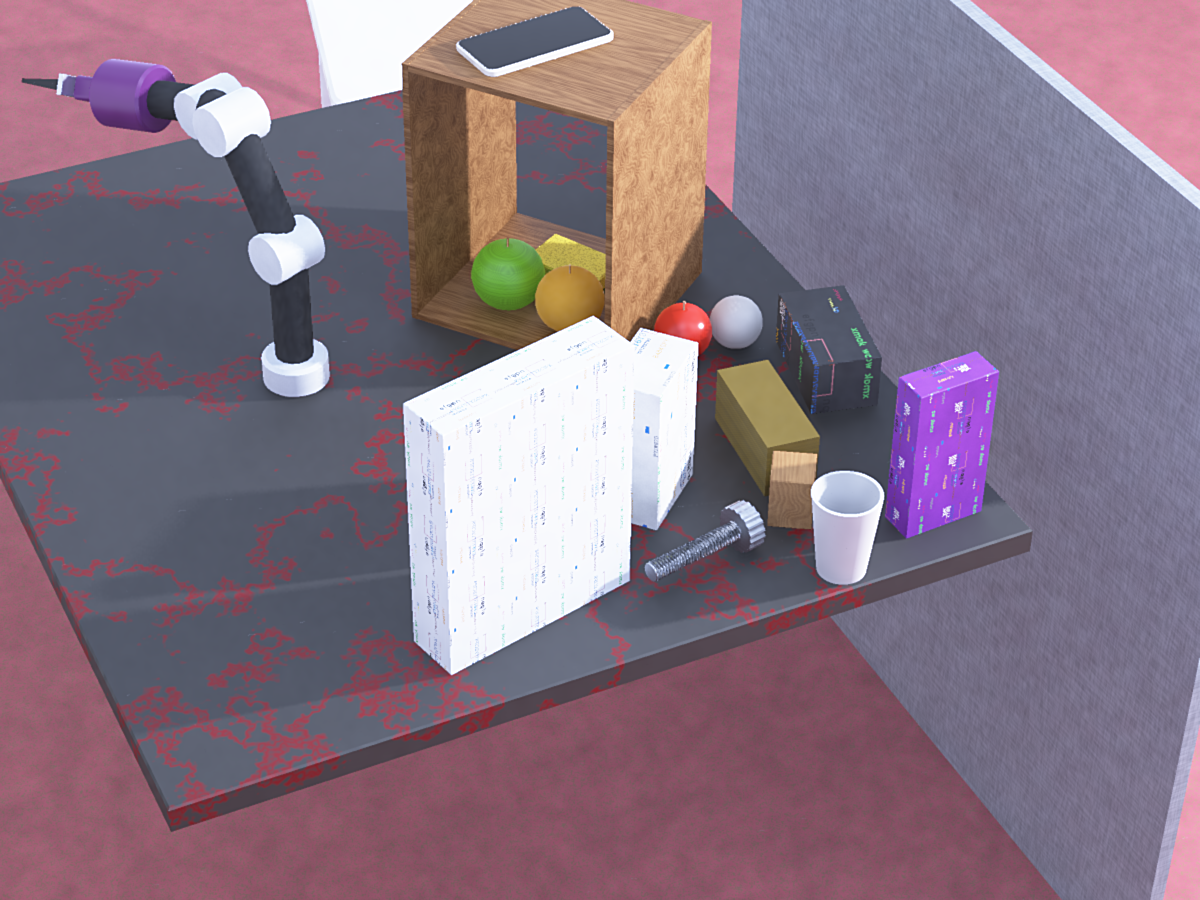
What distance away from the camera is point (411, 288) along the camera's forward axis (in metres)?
2.843

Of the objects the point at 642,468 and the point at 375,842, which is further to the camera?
the point at 375,842

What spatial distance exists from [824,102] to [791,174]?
160mm

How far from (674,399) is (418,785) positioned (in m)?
1.051

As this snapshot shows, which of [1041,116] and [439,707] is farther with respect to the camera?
[1041,116]

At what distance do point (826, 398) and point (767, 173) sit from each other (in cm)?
81.6

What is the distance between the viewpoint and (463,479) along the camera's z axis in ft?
7.536

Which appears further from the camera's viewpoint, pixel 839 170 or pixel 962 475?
pixel 839 170

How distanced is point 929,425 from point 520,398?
43.6 cm

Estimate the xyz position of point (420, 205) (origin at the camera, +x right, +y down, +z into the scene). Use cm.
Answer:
(-19.0, -25.8, 278.9)

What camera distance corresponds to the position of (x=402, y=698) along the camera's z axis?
2400 millimetres

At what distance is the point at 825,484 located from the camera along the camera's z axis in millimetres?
2514

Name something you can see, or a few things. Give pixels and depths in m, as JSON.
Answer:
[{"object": "phone", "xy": [534, 41], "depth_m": 2.693}, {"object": "bolt", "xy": [731, 531], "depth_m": 2.541}]

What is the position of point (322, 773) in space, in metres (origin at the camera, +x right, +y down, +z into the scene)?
(-0.247, 0.288, 2.348)

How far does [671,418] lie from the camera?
253.8cm

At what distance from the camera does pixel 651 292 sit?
9.242 feet

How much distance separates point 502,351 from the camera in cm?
282.0

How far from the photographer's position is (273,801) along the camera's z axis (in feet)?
11.117
